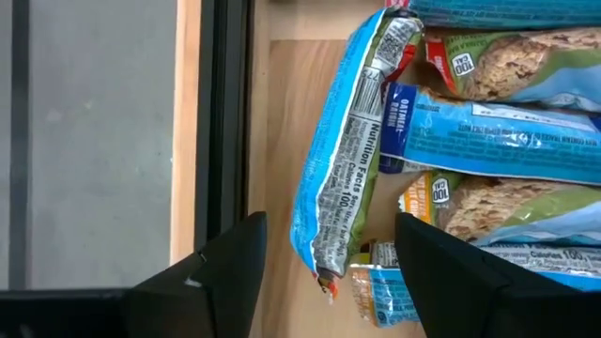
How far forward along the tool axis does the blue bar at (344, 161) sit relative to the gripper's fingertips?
0.023 m
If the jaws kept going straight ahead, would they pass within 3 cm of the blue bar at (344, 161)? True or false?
True
